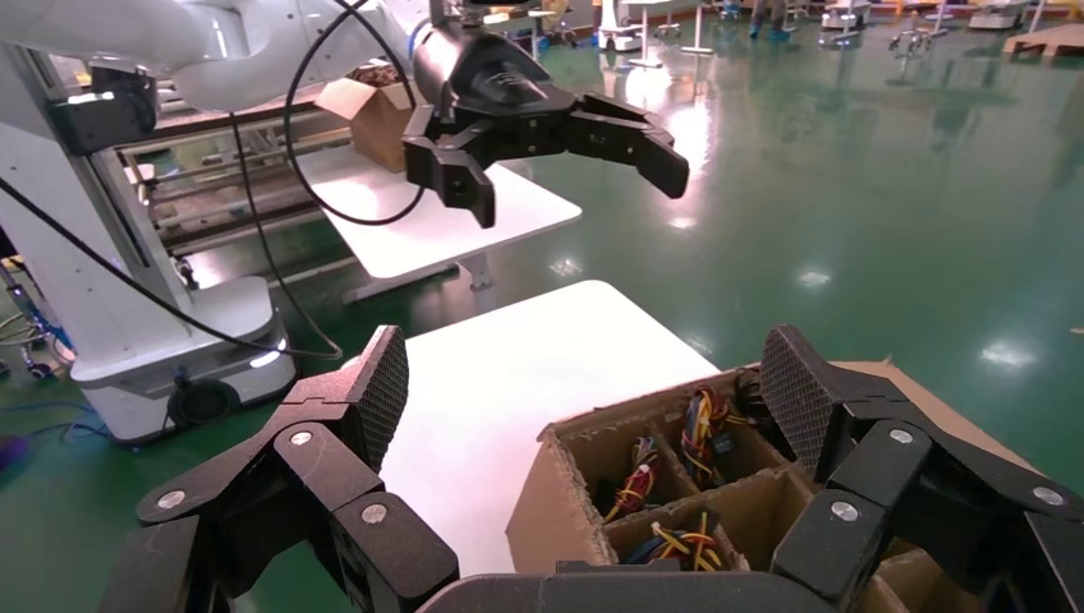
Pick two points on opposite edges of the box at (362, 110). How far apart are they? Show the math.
Real size: about 25.9 cm
Opposite edges: (358, 153), (365, 83)
Size in the image = sqrt((365 - 358)^2 + (153 - 83)^2) = 70 px
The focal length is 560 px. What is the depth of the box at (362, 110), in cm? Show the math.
Depth = focal length * real size / size in the image = 560 * 25.9 / 70 = 207.2 cm
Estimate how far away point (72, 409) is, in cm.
211.9
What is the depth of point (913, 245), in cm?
252.0
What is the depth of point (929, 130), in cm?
376.9
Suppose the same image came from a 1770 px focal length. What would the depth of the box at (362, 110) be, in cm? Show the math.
Depth = focal length * real size / size in the image = 1770 * 25.9 / 70 = 654.9 cm
